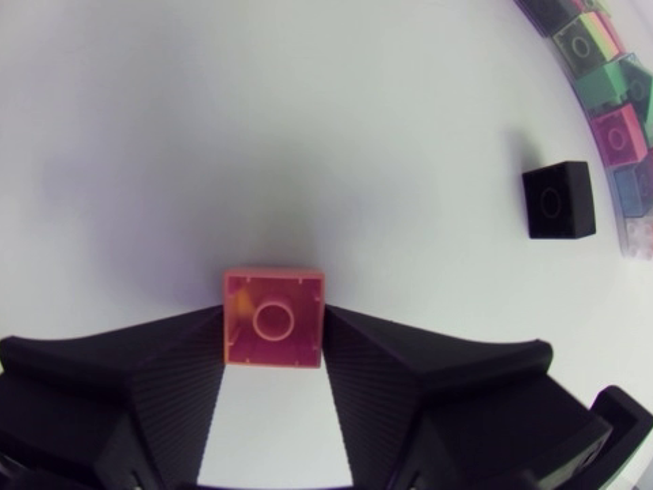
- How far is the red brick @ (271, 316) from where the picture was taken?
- About 0.119 m.
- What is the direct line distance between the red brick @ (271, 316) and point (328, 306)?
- About 0.023 m.
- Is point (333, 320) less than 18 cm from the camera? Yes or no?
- Yes.
